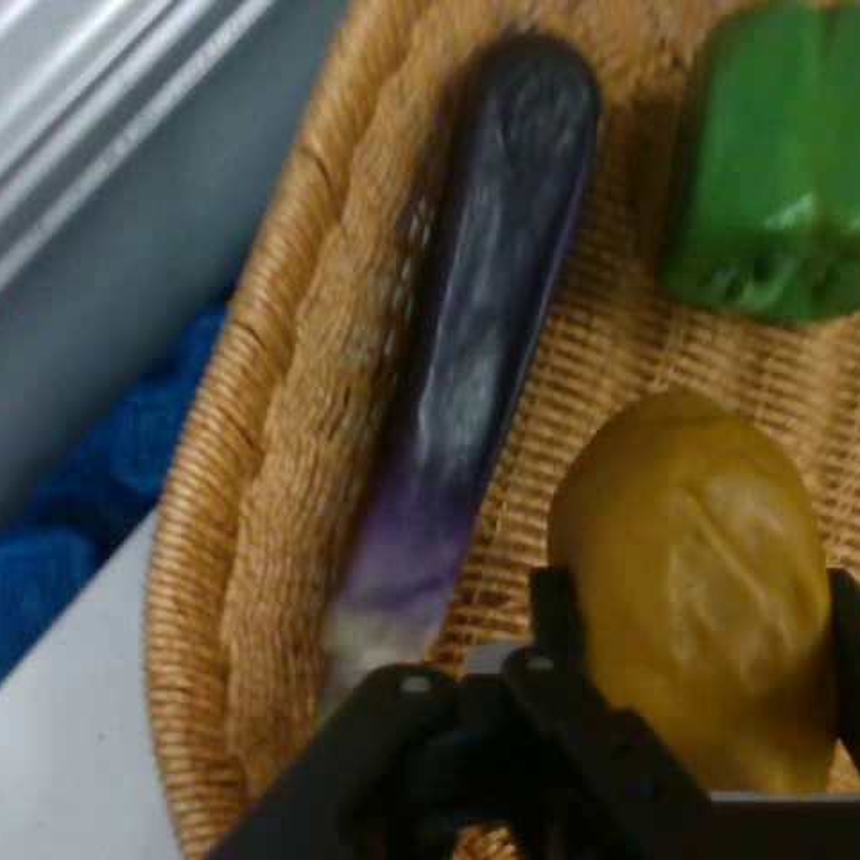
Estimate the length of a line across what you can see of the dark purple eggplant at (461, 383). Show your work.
True size ≈ 3.1 cm
Edges: (404, 368), (518, 398)
Size in pixels = √((518 - 404)² + (398 - 368)²) = 118 px
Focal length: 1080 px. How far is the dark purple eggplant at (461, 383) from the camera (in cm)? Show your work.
Depth = focal length · true size / size in pixels = 1080 · 3.1 / 118 = 28.4 cm
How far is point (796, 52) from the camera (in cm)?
28.5
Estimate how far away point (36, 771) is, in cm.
28.9
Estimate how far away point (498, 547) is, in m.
0.302
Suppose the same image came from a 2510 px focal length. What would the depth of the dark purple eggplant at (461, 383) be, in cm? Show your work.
Depth = focal length · true size / size in pixels = 2510 · 3.1 / 118 = 65.9 cm
